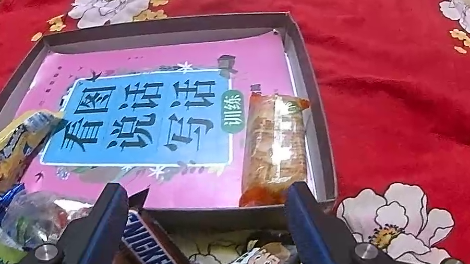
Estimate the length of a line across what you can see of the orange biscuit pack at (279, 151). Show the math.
Actual size: about 4.3 cm
Opposite edges: (244, 148), (306, 154)
Size in pixels = sqrt((306 - 244)^2 + (154 - 148)^2) = 62 px
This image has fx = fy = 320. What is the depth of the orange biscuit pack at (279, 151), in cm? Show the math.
Distance = focal length * actual size / size in pixels = 320 * 4.3 / 62 = 22.2 cm
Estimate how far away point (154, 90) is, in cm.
30.6
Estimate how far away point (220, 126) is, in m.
0.266
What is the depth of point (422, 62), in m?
0.279
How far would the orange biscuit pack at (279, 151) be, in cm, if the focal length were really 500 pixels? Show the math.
Distance = focal length * actual size / size in pixels = 500 * 4.3 / 62 = 34.7 cm
